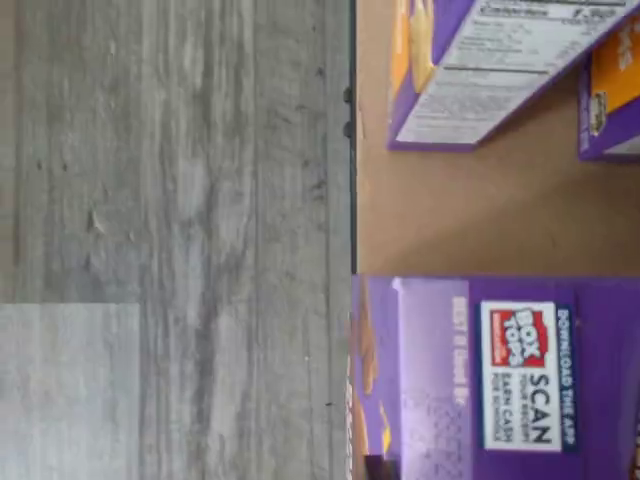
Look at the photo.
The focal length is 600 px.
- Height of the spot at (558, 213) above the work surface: 0.0 centimetres
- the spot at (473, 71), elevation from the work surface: 12.7 centimetres
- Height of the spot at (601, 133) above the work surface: 2.7 centimetres
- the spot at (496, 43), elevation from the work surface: 15.1 centimetres
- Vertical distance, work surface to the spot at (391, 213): 0.0 centimetres
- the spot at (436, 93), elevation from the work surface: 10.2 centimetres
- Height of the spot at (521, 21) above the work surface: 16.7 centimetres
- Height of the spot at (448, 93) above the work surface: 10.2 centimetres
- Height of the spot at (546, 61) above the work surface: 13.8 centimetres
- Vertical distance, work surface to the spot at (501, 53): 14.4 centimetres
